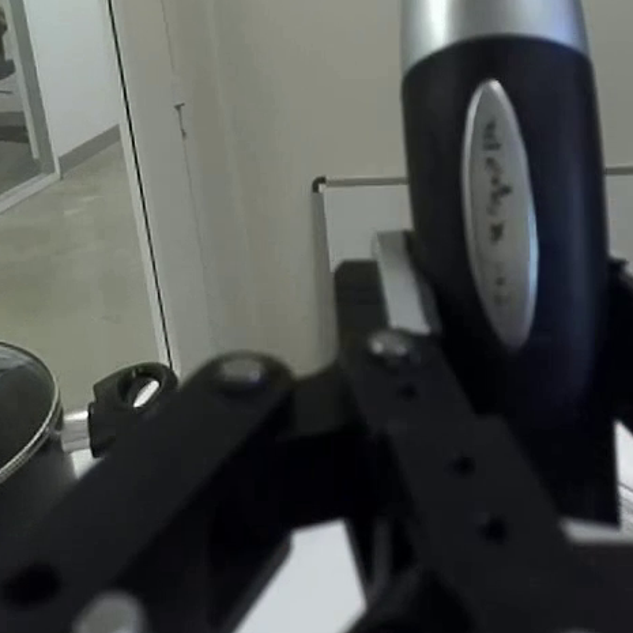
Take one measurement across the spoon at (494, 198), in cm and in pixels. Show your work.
True size ≈ 2.8 cm
Opposite edges: (412, 205), (602, 191)
Size in pixels = √((602 - 412)² + (205 - 191)²) = 191 px
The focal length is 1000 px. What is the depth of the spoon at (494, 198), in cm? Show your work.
Depth = focal length · true size / size in pixels = 1000 · 2.8 / 191 = 14.7 cm
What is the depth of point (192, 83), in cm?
203.8
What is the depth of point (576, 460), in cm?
14.5
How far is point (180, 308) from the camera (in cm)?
197.8
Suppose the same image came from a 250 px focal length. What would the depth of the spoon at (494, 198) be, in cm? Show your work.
Depth = focal length · true size / size in pixels = 250 · 2.8 / 191 = 3.7 cm
